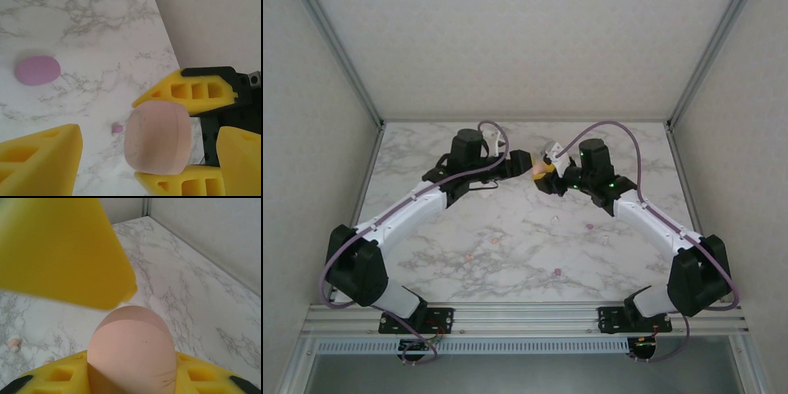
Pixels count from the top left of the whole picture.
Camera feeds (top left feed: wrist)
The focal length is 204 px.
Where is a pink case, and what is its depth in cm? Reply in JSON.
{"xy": [158, 137], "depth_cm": 10.1}
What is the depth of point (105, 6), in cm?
47.2
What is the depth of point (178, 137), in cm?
10.1
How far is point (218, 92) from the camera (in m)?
0.14
